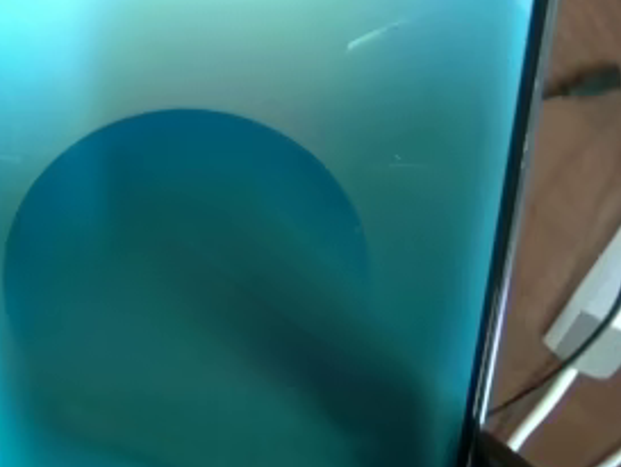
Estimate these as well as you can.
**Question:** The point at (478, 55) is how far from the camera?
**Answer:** 0.077 m

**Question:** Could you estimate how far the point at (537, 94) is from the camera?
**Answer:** 0.081 m

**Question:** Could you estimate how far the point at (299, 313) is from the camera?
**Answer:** 0.084 m

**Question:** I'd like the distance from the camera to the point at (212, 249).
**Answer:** 0.080 m

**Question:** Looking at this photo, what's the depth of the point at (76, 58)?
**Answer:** 0.071 m

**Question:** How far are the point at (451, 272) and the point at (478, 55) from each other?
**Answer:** 0.023 m

